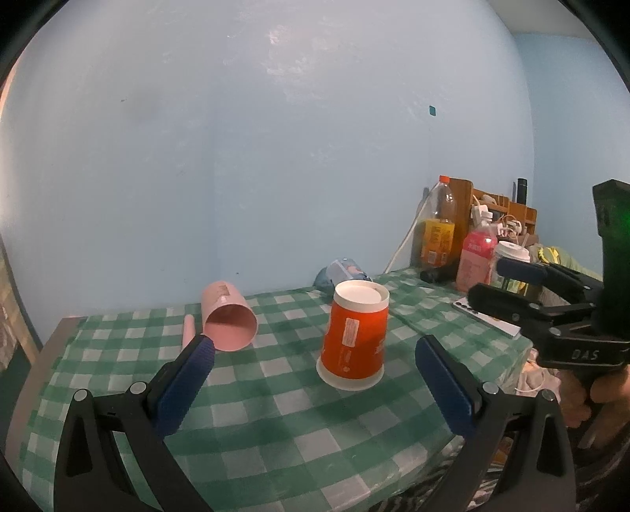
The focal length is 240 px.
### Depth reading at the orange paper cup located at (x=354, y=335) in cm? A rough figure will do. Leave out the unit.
23

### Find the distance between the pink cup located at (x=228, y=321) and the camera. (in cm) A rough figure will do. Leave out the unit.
35

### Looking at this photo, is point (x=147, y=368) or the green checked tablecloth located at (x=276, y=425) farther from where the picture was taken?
point (x=147, y=368)

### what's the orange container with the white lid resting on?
the table with the checked cloth

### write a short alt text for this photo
a black gripper reaches toward cups on a checked tablecloth against a pale blue wall.

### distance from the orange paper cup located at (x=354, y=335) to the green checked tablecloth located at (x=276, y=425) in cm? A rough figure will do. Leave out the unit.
12

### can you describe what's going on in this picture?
a black gripper is open in front of a table covered with a checked cloth, with a few cups standing or lying on it. bottles and other clutter are gathered at the right near a plain light blue wall. a hand is partly visible at the right edge, by another black gripper.

